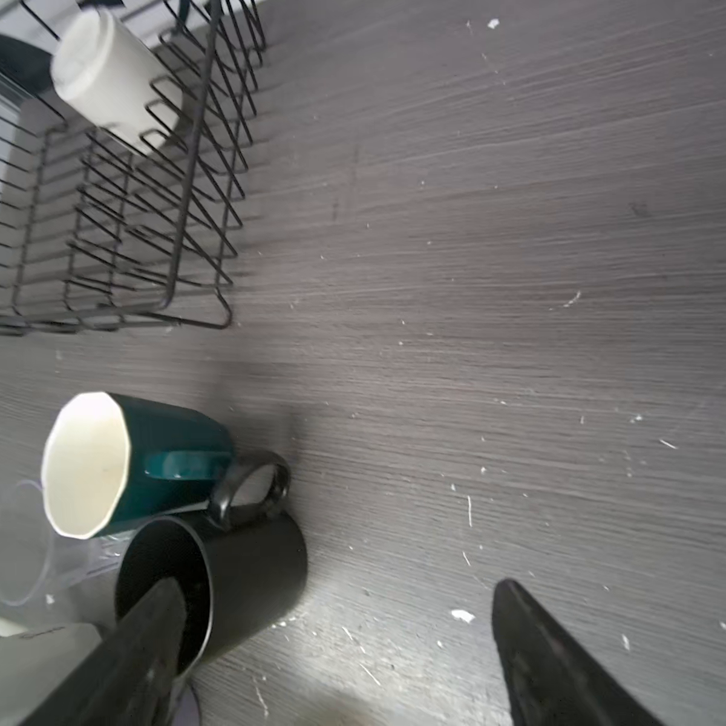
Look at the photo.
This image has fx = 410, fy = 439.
Input: Scanning the photo from its left edge to its right, does the centre come after or before the cup?
Output: after
Input: Shove the cup away from the black mug: does it go right or left in this picture?
Output: left
Input: Cropping in from just one edge, from which edge, bottom or top, would the cup survive longer than the black mug?
Output: bottom
Input: Using clock directions with 12 straight ahead, is the black mug nearer 9 o'clock or 3 o'clock for someone behind the camera facing the same way?
Output: 9 o'clock
